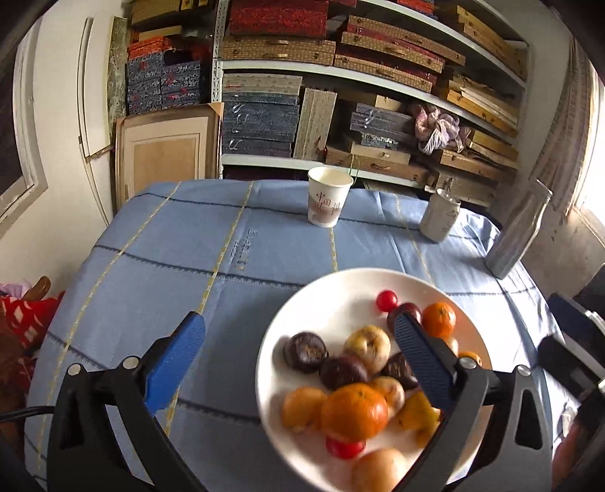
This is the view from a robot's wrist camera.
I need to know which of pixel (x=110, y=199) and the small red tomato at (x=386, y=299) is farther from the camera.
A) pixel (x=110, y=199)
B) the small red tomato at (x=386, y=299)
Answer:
A
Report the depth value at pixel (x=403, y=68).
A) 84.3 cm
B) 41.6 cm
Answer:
A
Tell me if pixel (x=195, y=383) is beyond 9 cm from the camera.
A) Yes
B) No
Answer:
A
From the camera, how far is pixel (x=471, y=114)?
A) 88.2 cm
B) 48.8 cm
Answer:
A
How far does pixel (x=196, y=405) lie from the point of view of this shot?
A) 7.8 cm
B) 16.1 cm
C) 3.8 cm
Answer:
B
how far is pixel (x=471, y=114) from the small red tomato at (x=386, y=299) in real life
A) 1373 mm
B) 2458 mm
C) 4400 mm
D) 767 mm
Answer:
A
